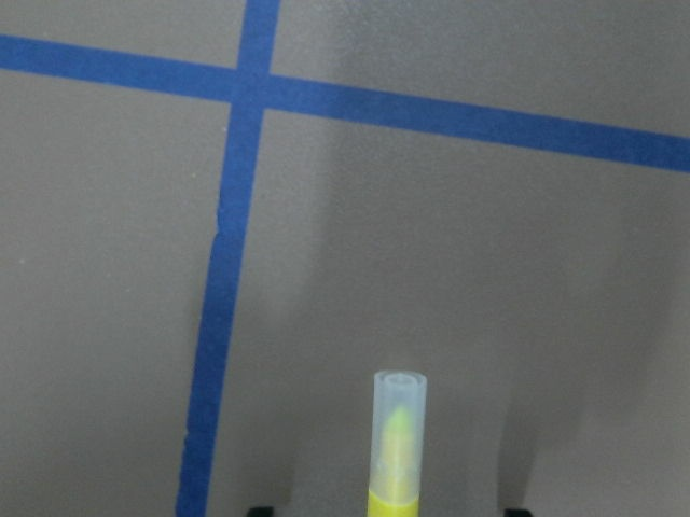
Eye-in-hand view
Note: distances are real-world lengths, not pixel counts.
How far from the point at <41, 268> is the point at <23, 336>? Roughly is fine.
Roughly 2 cm.
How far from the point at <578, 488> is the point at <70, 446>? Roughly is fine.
Roughly 17 cm.
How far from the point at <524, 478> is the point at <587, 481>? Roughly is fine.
Roughly 2 cm.
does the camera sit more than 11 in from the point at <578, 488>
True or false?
False.
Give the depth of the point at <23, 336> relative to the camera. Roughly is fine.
Roughly 16 cm.
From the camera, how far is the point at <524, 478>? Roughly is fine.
Roughly 16 cm.
